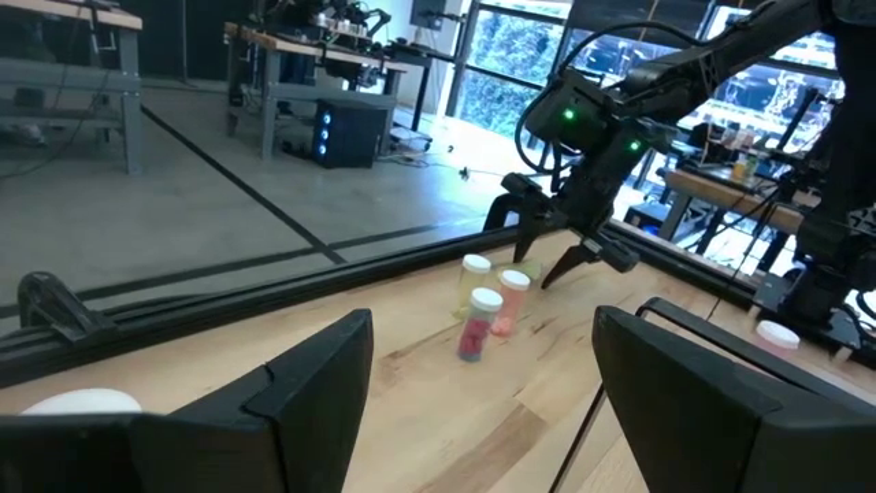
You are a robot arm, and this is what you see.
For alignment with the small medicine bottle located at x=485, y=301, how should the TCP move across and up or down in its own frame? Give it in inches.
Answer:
The sideways and vertical offset from the gripper's axis to the small medicine bottle located at x=485, y=301 is 1.0 in to the right and 4.4 in down.
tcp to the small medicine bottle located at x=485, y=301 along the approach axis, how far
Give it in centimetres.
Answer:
Approx. 23.4 cm.
